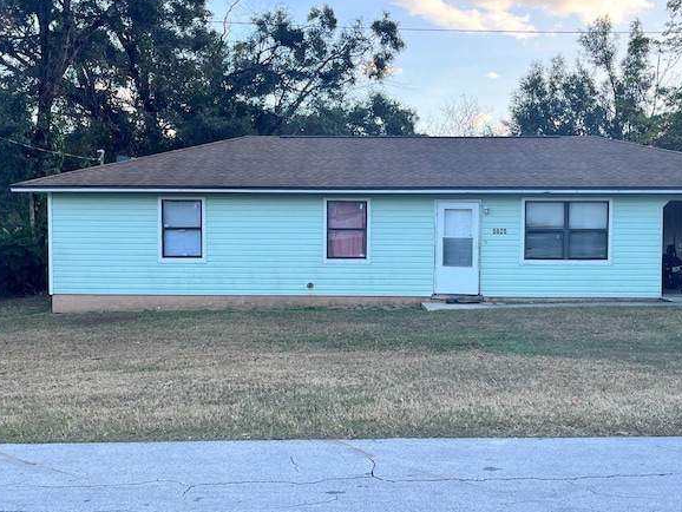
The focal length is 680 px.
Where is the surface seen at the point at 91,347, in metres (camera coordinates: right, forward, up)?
(-3.87, 10.61, -1.42)

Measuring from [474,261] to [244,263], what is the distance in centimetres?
493

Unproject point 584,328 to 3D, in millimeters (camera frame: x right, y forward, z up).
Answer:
(4089, 11435, -1217)

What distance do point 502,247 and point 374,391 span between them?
813 centimetres

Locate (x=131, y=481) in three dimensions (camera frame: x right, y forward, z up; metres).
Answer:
(-1.43, 4.68, -1.54)

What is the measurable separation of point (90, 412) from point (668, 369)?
6504 millimetres

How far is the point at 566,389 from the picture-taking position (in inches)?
279

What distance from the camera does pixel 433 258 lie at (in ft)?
47.8

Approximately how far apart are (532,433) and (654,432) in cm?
101

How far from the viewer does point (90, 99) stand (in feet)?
88.7

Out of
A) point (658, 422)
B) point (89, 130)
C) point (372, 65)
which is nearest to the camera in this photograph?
point (658, 422)

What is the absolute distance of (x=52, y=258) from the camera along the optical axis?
14812 mm

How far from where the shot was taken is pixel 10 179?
79.4 ft

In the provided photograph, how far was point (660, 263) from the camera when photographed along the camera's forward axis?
47.3 feet

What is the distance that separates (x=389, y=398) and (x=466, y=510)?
259 cm

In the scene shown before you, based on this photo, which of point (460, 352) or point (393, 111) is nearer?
point (460, 352)

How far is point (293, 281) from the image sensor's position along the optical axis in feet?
48.3

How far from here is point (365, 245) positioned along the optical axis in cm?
1463

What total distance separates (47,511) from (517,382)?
492 cm

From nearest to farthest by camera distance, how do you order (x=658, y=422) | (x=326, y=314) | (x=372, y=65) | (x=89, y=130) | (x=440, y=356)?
(x=658, y=422), (x=440, y=356), (x=326, y=314), (x=89, y=130), (x=372, y=65)

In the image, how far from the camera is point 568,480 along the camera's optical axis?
15.2 feet

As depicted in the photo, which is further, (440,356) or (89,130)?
(89,130)

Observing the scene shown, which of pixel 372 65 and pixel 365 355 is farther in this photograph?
pixel 372 65
